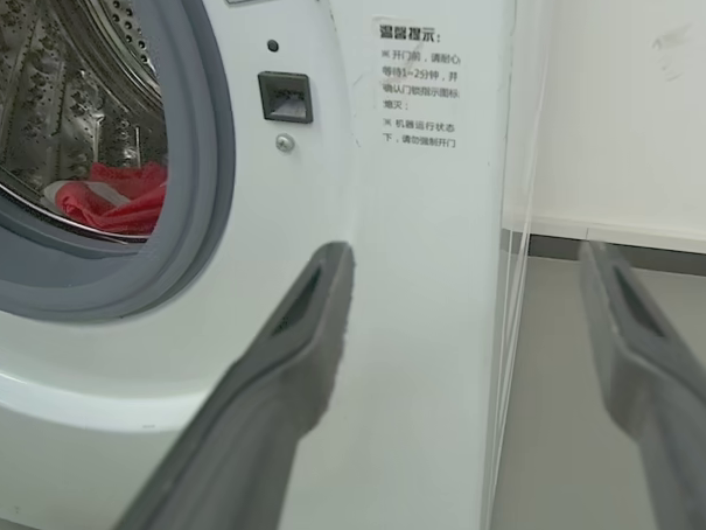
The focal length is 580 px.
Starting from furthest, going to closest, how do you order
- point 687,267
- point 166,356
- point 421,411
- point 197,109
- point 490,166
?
point 687,267, point 166,356, point 421,411, point 197,109, point 490,166

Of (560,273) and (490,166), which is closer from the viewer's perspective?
(490,166)

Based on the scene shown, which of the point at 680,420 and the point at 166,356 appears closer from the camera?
the point at 680,420

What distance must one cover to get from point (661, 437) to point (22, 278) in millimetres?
432

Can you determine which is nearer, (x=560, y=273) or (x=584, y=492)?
(x=584, y=492)

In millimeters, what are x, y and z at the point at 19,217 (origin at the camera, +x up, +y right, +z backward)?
(38, -253, -485)

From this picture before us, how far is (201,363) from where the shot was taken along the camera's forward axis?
15.60 inches

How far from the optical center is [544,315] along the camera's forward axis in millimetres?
817

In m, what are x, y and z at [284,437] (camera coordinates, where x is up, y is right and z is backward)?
(-0.022, -0.009, -0.080)

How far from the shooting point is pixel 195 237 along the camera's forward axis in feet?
1.07

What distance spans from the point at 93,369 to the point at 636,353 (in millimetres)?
424

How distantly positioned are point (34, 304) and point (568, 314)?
25.83 inches

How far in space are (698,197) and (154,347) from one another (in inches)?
29.56

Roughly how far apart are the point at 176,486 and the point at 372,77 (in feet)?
0.58

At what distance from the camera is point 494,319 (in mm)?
271

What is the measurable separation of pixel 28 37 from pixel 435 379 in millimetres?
625

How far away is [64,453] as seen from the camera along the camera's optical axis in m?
0.49

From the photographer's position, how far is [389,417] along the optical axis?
33.6 centimetres

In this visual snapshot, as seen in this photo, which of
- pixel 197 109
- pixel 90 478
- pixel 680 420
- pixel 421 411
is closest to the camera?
pixel 680 420

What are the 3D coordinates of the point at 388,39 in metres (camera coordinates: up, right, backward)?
(0.082, 0.012, -0.206)

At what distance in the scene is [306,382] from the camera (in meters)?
0.09

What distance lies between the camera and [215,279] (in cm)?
34.5

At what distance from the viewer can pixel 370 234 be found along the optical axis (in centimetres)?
26.2
